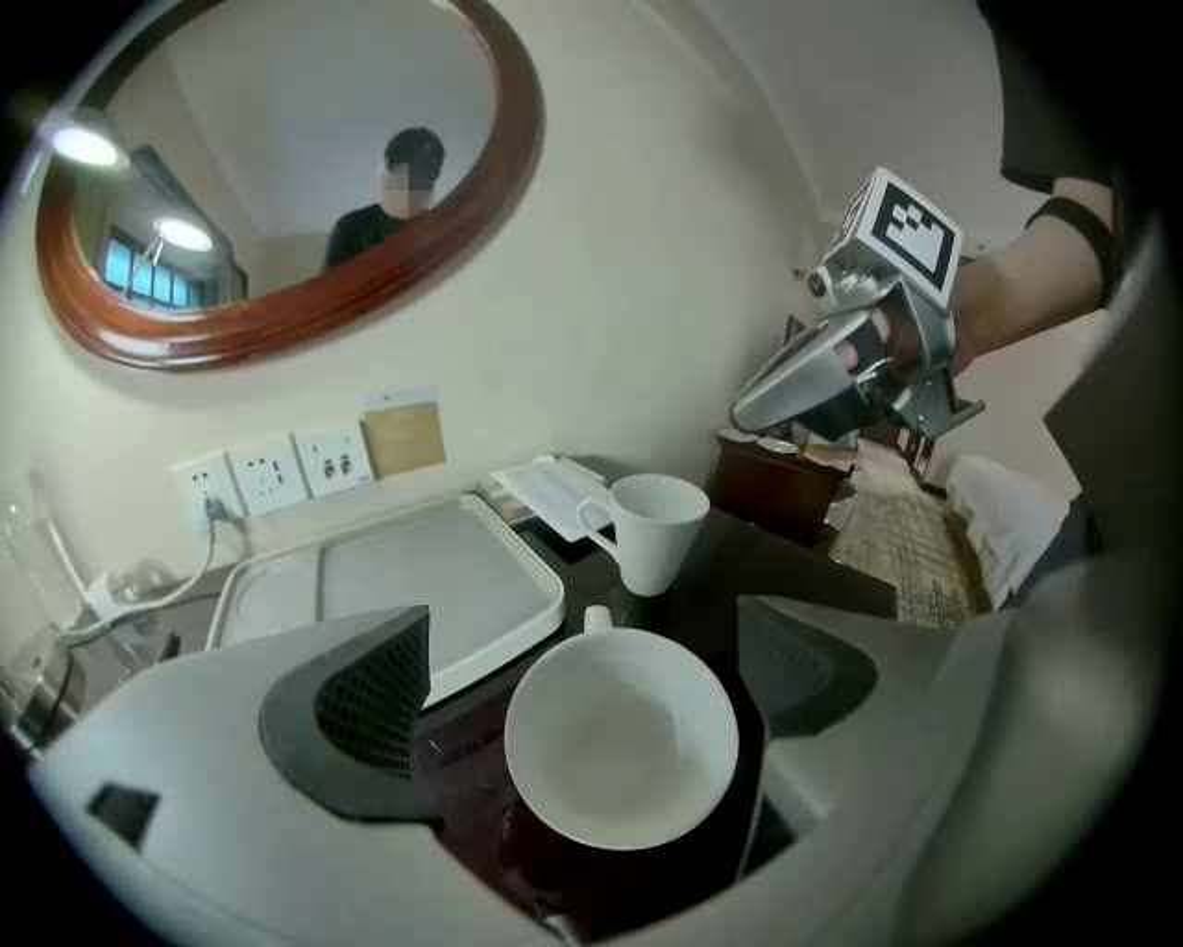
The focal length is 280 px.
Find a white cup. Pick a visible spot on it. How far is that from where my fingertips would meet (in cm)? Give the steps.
Where the fingertips would meet: at (604, 597), depth: about 11.0 cm
White cup: at (655, 511), depth: about 26.2 cm
Forward = object depth - fingertip depth = 26.2 - 11.0 = 15.2 cm
Right of the fingertips: about 5.9 cm
Down from the fingertips: about -1.3 cm
Total distance = sqrt(forward^2 + right^2 + down^2) = sqrt(15.2^2 + 5.9^2 + (-1.3)^2) = 16.4 cm
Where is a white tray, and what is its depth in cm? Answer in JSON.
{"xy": [450, 557], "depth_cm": 26.9}
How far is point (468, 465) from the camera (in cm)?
43.1
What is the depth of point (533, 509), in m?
0.351
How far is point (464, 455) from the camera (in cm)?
42.3
